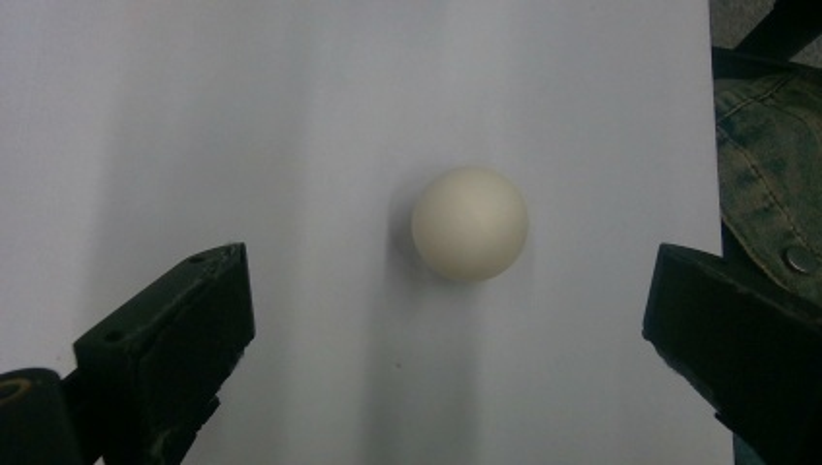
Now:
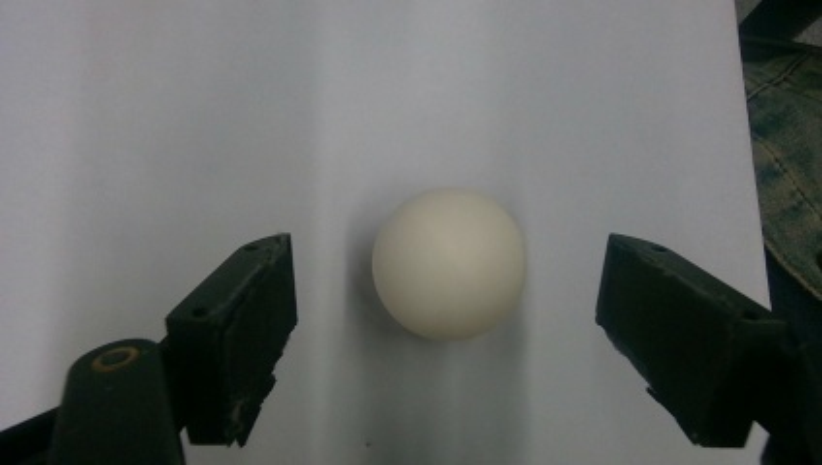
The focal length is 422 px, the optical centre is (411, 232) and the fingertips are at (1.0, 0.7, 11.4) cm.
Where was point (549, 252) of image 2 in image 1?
[552, 226]
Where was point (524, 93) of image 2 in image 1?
[536, 95]
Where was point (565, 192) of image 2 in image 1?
[568, 180]
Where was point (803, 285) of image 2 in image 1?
[767, 274]
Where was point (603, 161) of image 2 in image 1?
[600, 156]
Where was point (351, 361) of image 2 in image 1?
[389, 301]
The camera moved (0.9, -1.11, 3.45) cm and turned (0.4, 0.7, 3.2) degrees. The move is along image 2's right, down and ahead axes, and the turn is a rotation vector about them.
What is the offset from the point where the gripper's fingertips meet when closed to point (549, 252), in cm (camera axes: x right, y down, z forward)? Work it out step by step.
Match in image 1: (552, 226)
Lens distortion: small
Corrected for the turn = (552, 226) rotated by (-0.4, -0.7, -3.2) degrees = (546, 221)
Parallax in y = 221 - 252 = -31 px
Pixels from centre = 221 - 232 = -11 px
Depth = (focal length * move down - pixels from centre * move ahead) / parallax = (422 * (-1.11) - (-11) * 3.45) / (-31) = (-468.42 - (-37.95)) / (-31) = -430.47 / (-31) = 13.9 cm
Right of the camera = (x - centre x) * depth / focal length = (549 - 411) * 13.9 / 422 = 4.5 cm
Down from the camera = (y - centre y) * depth / focal length = (252 - 232) * 13.9 / 422 = 0.7 cm
From the fingertips = (right, down, depth) - fingertips = (4.5, 0.7, 13.9) - (1.0, 0.7, 11.4) = (3.5, 0.0, 2.5) cm
Is that point where the fingertips would close? no
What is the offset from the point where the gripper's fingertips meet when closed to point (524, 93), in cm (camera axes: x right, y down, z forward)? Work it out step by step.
Match in image 1: (536, 95)
Lens distortion: small
Corrected for the turn = (536, 95) rotated by (-0.4, -0.7, -3.2) degrees = (522, 92)
Parallax in x = 522 - 524 = -2 px, too small to triangulate
Estimated depth ~ 14.2 cm
Right of the camera = (x - centre x) * depth / focal length = (524 - 411) * 14.2 / 422 = 3.8 cm
Down from the camera = (y - centre y) * depth / focal length = (93 - 232) * 14.2 / 422 = -4.7 cm
From the fingertips = (right, down, depth) - fingertips = (3.8, -4.7, 14.2) - (1.0, 0.7, 11.4) = (2.8, -5.4, 2.8) cm
Is that point where the fingertips would close? no
